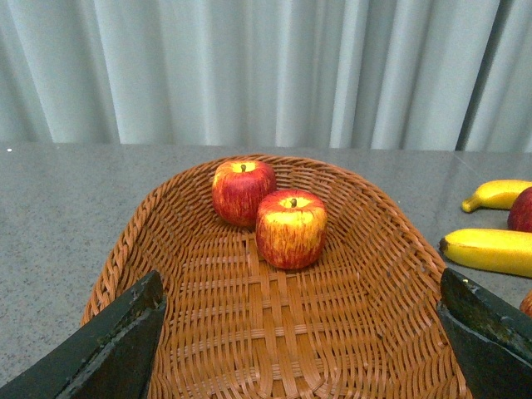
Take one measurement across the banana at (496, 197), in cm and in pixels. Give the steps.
Actual size ≈ 3.7 cm
Opposite edges: (495, 181), (497, 208)
Size in pixels = √((497 - 495)² + (208 - 181)²) = 27 px
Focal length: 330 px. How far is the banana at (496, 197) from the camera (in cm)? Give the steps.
Distance = focal length · actual size / size in pixels = 330 · 3.7 / 27 = 45.2 cm
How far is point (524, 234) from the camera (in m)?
0.327
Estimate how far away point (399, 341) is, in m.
0.233
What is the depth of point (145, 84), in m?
0.594
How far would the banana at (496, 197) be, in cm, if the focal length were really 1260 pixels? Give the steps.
Distance = focal length · actual size / size in pixels = 1260 · 3.7 / 27 = 172.7 cm
